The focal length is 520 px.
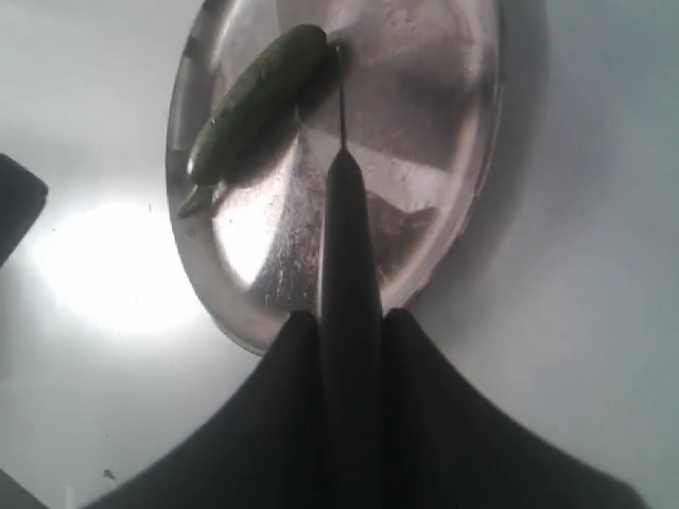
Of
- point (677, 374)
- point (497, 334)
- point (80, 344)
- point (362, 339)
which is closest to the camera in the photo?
point (362, 339)

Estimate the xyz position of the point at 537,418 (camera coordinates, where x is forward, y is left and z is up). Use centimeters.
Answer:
(20.2, -7.6, -7.2)

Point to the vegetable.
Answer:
(254, 101)

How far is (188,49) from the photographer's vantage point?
15.19 inches

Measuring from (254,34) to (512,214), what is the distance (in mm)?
224

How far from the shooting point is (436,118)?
9.55 inches

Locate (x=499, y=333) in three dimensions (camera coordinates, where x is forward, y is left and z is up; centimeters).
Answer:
(21.6, -6.6, -4.2)

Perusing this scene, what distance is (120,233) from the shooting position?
504mm

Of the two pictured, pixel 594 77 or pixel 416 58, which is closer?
pixel 594 77

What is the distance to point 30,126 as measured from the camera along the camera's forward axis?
75.5cm

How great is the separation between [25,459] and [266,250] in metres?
0.56

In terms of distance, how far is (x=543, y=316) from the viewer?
20.4cm

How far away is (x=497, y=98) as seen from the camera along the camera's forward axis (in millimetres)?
221

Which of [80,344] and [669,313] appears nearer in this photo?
[669,313]

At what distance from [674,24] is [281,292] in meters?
0.23

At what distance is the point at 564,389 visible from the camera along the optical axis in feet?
0.64

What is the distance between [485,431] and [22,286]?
2.604 ft

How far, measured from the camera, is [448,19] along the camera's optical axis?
0.801ft
